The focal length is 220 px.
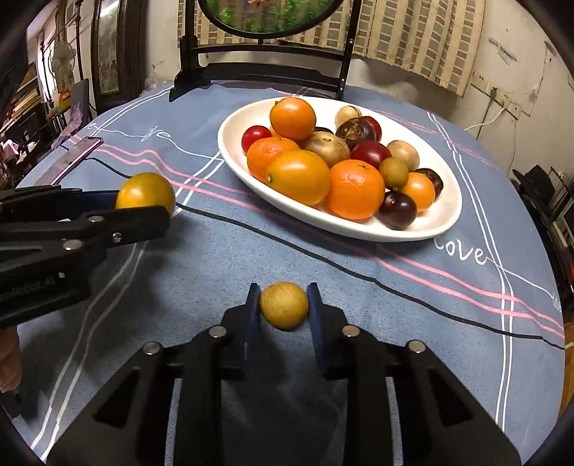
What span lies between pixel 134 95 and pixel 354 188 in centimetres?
157.5

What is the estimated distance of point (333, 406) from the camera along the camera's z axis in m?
0.086

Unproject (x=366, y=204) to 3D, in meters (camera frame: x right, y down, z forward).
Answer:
(0.055, -0.020, 0.140)

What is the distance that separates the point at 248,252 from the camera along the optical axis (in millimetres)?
143

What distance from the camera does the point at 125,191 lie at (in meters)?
0.101

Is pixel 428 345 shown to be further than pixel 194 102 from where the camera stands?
No

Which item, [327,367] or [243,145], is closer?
[327,367]

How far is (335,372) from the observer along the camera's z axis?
6.5cm

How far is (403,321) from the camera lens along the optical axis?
116 millimetres

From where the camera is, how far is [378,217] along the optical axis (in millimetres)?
165

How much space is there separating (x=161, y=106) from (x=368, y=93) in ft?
1.520

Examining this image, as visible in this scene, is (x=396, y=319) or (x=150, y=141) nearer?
(x=396, y=319)

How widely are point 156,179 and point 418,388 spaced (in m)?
0.156

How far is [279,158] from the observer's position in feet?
0.442

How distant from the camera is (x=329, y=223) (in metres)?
0.124

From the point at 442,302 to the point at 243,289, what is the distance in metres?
0.139

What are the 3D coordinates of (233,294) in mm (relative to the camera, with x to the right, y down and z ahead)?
(-30, 36, 124)
